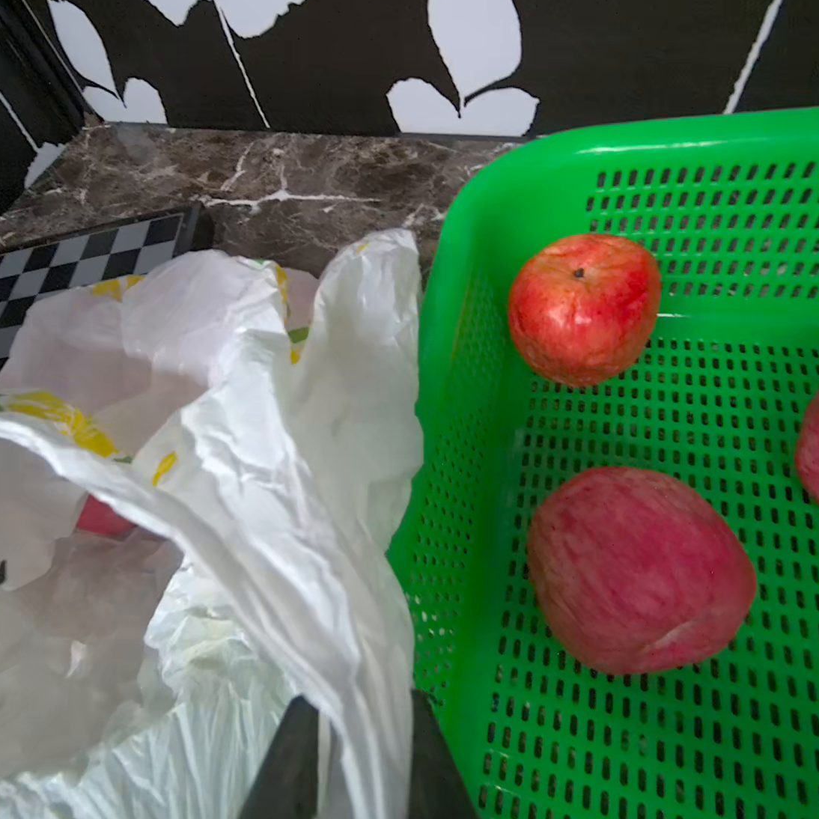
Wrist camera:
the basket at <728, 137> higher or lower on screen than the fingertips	Higher.
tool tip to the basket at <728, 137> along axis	0.208 m.
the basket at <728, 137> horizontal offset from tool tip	0.171 m right.
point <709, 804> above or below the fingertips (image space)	Below.
